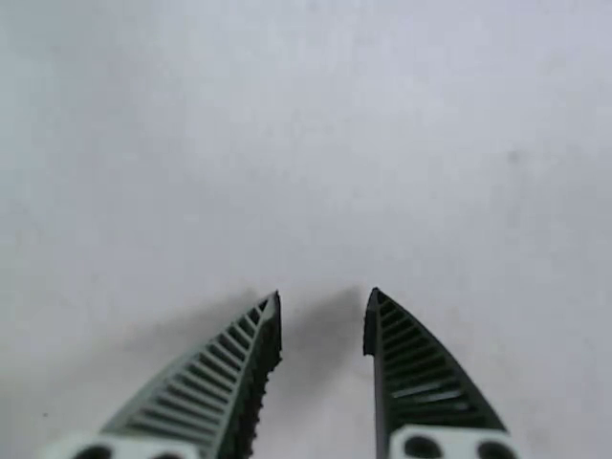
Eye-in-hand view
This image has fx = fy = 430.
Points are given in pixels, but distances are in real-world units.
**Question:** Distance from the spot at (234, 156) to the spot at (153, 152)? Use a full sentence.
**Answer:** The 3D distance between the spot at (153, 152) and the spot at (234, 156) comes to 2.4 cm.

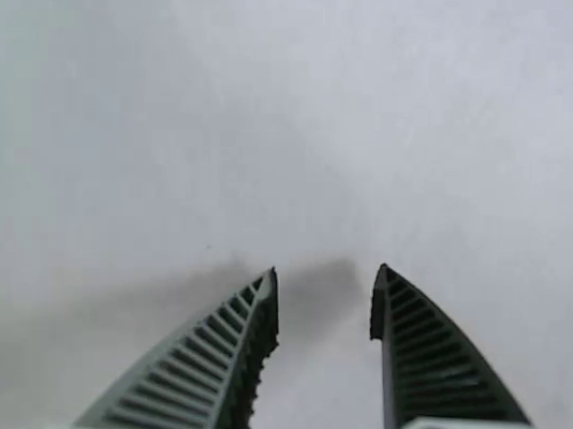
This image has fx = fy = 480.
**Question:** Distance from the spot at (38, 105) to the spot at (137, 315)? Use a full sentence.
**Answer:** The 3D distance between the spot at (137, 315) and the spot at (38, 105) comes to 6.0 cm.

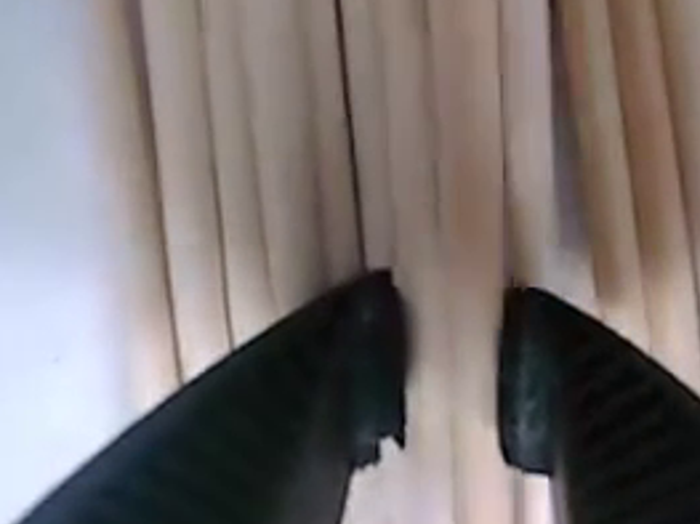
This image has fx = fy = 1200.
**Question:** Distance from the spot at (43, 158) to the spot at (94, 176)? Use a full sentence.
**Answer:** The 3D distance between the spot at (94, 176) and the spot at (43, 158) comes to 0.5 cm.

